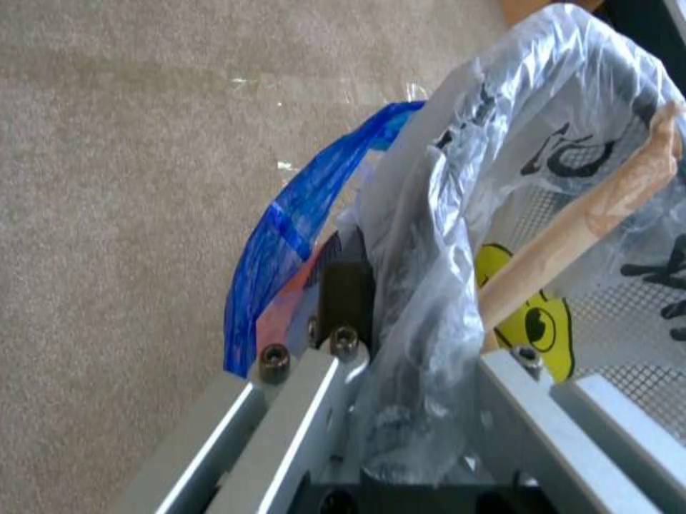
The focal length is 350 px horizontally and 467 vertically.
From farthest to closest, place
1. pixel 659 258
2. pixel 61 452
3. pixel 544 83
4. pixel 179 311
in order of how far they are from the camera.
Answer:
pixel 179 311, pixel 61 452, pixel 659 258, pixel 544 83

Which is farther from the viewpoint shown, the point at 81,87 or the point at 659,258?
the point at 81,87

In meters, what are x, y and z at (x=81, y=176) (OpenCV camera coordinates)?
(-0.291, -0.067, 0.385)

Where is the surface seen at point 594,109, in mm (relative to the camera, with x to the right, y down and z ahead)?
(131, -58, 181)

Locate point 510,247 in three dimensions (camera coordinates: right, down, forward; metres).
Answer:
(0.112, -0.005, 0.233)

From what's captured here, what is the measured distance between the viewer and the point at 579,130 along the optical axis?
0.187 m

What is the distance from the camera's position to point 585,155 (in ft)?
0.633

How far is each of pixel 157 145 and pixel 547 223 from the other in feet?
1.437

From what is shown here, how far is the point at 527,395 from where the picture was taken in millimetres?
84

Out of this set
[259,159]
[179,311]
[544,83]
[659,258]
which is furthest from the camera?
[259,159]

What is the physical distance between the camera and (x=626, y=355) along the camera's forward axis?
0.748 feet

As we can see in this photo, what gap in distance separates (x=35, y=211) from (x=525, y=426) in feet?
1.491

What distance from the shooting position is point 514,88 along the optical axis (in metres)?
0.155

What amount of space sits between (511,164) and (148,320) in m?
0.374

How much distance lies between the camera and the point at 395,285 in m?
0.125

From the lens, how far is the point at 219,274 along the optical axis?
44.1 centimetres

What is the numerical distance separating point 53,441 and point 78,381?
4.2 centimetres

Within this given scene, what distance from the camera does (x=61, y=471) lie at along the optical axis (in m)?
0.313

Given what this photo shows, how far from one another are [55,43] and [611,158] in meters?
0.553

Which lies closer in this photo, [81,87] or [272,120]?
[81,87]

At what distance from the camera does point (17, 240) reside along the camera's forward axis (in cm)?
33.9

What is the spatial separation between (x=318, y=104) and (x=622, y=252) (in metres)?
0.508

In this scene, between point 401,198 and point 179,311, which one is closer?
point 401,198
